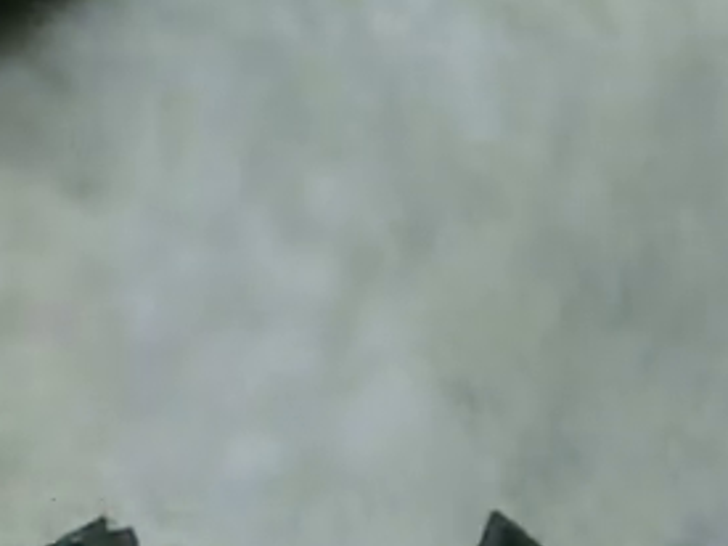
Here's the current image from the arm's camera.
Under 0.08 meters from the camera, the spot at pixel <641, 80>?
no
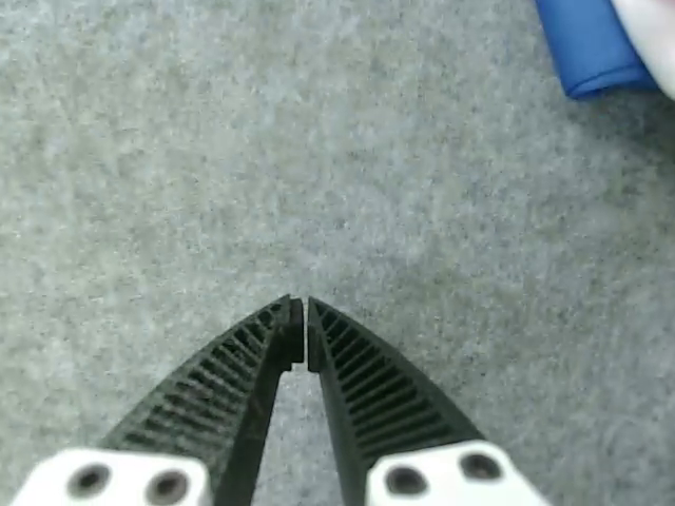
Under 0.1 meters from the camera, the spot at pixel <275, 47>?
no
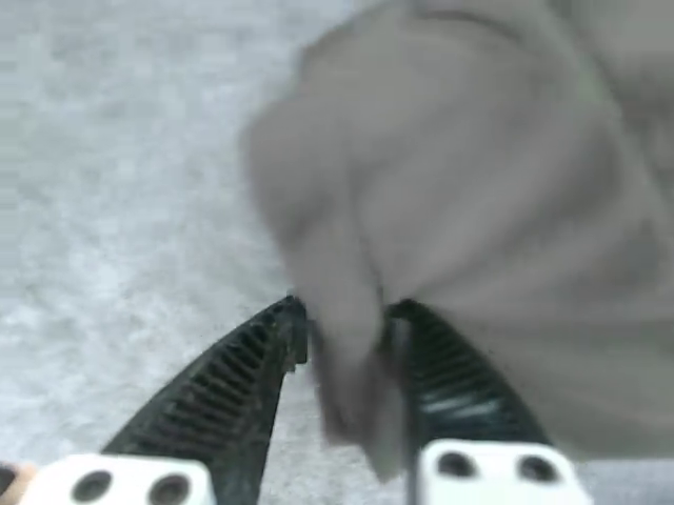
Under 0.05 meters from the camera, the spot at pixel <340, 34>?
no
